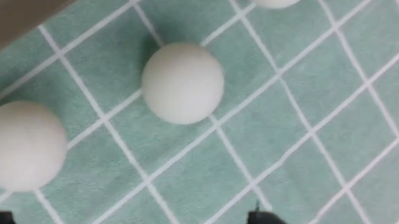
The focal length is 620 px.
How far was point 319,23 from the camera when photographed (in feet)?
1.204

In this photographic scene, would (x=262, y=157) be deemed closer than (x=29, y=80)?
No

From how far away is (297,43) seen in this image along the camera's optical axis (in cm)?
36.0

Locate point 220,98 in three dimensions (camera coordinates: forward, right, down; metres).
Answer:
(0.305, 0.010, -0.007)

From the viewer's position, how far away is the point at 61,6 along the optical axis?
8.24 inches

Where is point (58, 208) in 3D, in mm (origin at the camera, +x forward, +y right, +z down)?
(294, -67, 47)

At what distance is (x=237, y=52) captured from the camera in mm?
343

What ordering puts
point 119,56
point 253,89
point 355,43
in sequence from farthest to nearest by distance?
point 355,43
point 253,89
point 119,56

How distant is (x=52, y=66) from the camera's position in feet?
0.969

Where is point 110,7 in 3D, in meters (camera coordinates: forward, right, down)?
(0.310, -0.044, -0.053)

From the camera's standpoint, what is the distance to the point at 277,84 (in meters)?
0.353

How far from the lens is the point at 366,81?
1.251 ft

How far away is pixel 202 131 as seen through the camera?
0.331m

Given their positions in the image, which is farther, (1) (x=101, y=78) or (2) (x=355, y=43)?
(2) (x=355, y=43)

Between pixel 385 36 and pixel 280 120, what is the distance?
0.089 metres

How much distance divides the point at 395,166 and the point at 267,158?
88 mm

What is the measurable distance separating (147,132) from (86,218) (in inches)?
2.09

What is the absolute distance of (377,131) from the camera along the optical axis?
1.257 feet

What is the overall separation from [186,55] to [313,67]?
0.334 feet

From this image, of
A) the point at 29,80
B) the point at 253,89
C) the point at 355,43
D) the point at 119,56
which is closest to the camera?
the point at 29,80

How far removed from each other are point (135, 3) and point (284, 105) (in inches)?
4.04

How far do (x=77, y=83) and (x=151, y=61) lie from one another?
0.127 feet

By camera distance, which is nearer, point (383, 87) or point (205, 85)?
point (205, 85)
